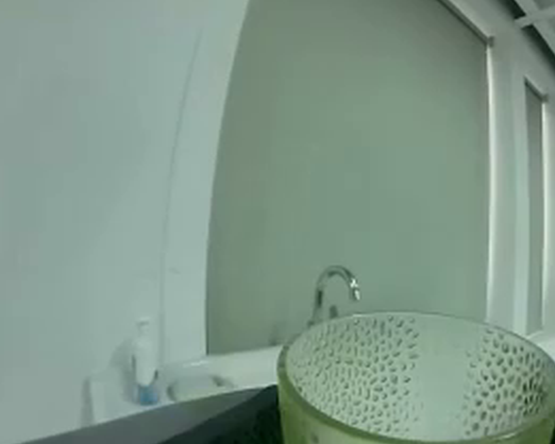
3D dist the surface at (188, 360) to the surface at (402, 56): 5 feet
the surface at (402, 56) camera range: 4 feet
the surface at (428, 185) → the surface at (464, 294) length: 2 feet
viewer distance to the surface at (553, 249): 6 feet
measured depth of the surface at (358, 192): 4 feet
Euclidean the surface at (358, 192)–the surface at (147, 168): 2 feet
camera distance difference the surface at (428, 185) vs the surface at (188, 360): 2 feet
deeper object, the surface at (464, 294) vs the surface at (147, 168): the surface at (464, 294)
